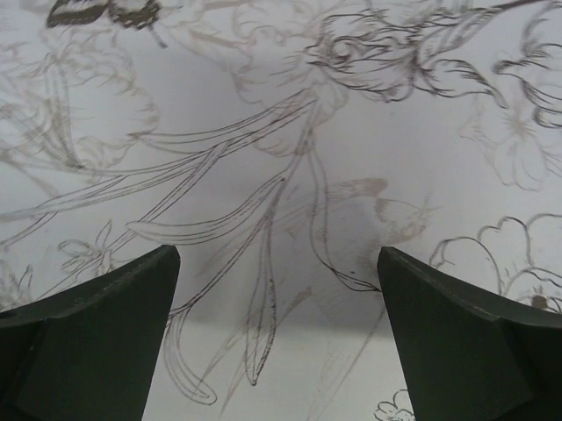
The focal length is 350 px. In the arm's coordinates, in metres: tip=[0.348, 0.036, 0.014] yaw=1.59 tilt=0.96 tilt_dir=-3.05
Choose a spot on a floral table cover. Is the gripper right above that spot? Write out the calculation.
Floral table cover: pixel (274, 138)
Spot straight below the gripper: (270, 252)
Gap right in the picture ≈ 0.003 m
Gap up in the picture ≈ 0.054 m
Picture right, in the arm's axes = (cos(yaw), sin(yaw)) = (cos(1.59), sin(1.59)) = (-0.019, 1.000)
Picture up, in the arm's axes = (-sin(yaw), cos(yaw)) = (-1.000, -0.019)
Move = gap right × picture right + gap up × picture up = 0.003 × (-0.019, 1.000) + 0.054 × (-1.000, -0.019) = (-0.054, 0.002) m
Goal = tip + move = (0.348, 0.036) + (-0.054, 0.002) = (0.294, 0.038) m
Length of the move = √((-0.054)² + 0.002²) = 0.054 m
Lined up (within 0.02 m)? 0.054 ≥ 0.02, so no
